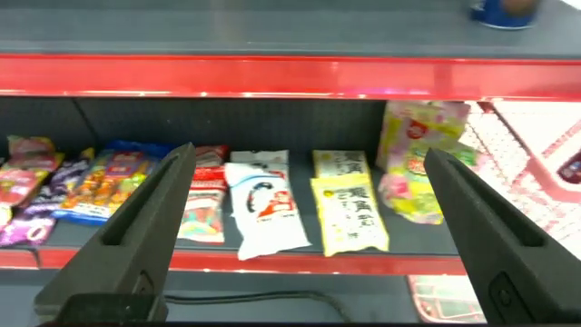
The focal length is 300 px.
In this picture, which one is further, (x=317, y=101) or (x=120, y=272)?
(x=317, y=101)

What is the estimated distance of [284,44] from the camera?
0.258m

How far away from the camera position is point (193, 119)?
1.955ft

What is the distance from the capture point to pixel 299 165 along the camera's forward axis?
2.045ft

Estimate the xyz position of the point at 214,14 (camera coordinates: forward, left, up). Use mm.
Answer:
(321, 82, 169)

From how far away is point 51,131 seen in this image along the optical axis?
0.619 metres

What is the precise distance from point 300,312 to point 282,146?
15.91 inches

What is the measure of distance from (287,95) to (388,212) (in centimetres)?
37.7

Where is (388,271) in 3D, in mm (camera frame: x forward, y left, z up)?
(507, -164, -168)

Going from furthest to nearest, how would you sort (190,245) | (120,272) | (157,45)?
(190,245), (157,45), (120,272)

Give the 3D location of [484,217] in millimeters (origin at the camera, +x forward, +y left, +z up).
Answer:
(92, -59, -14)

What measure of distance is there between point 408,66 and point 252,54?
13.2cm

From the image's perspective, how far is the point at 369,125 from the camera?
0.602 meters

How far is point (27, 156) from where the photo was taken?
63.4cm

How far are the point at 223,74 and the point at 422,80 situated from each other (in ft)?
0.560

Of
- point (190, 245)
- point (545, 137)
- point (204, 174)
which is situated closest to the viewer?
point (190, 245)

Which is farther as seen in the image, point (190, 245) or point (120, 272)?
point (190, 245)

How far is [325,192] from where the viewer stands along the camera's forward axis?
56.2 cm

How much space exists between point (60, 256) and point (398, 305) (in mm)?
714

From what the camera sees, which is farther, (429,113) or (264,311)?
(264,311)

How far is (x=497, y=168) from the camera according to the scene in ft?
1.649

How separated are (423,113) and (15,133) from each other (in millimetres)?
814

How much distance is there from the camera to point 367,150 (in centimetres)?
64.4
